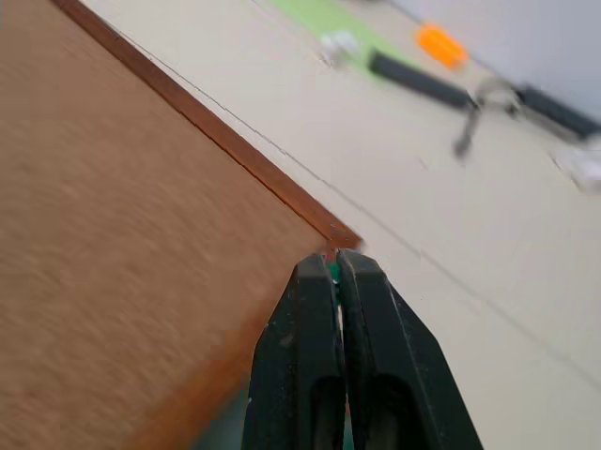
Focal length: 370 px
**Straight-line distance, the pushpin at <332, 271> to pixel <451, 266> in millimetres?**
182 mm.

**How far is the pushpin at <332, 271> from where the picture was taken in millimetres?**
87 mm.

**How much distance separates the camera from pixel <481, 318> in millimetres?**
227 mm.

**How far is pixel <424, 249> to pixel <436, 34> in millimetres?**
333 mm.

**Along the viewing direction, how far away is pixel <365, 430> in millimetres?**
62 mm.

